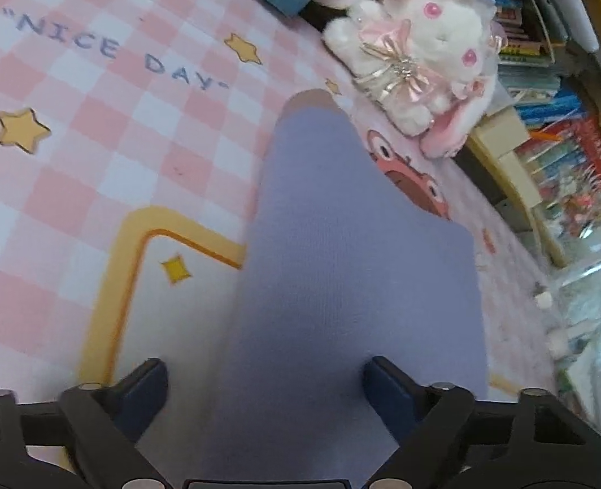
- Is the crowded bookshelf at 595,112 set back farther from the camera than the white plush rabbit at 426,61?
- Yes.
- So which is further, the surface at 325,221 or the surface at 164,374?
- The surface at 325,221.
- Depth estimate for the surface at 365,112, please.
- 0.405 m.
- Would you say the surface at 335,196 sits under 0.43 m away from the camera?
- Yes.
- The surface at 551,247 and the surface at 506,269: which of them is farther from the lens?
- The surface at 551,247.
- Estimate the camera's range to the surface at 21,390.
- 0.113 m.
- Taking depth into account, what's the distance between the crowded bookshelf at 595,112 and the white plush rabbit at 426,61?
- 0.423 m.
